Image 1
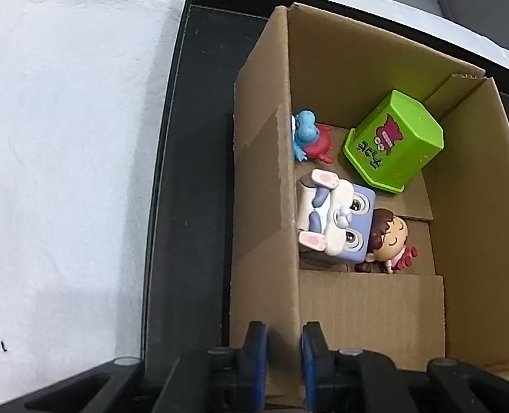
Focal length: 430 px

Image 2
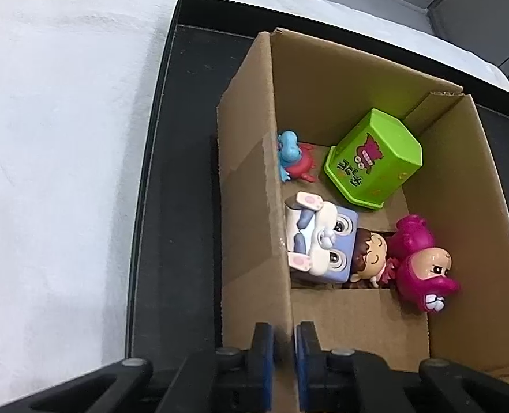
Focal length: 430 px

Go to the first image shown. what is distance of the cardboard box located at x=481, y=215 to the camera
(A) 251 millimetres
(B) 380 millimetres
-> A
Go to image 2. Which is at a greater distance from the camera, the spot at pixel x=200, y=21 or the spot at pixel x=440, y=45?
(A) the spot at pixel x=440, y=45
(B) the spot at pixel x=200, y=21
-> A
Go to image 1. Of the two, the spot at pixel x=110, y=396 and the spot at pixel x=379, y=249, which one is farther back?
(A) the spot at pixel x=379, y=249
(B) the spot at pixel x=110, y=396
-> A
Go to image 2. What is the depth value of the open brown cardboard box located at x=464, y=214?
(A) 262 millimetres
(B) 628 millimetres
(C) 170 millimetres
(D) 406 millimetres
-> A
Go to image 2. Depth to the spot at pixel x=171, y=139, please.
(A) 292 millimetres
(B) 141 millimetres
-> A
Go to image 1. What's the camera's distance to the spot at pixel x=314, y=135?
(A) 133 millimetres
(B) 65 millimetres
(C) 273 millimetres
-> C
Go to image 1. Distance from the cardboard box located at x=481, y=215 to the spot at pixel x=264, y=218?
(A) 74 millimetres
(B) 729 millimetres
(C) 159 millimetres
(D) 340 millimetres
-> C
